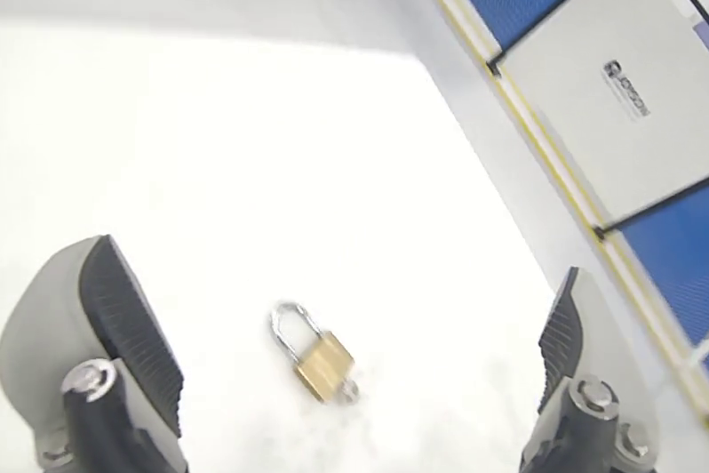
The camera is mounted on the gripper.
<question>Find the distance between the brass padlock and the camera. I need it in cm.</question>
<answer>From the lens, the brass padlock is about 32.7 centimeters away.</answer>
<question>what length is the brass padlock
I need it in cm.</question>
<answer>Lengthwise, the brass padlock comes in at around 9.9 centimeters.</answer>
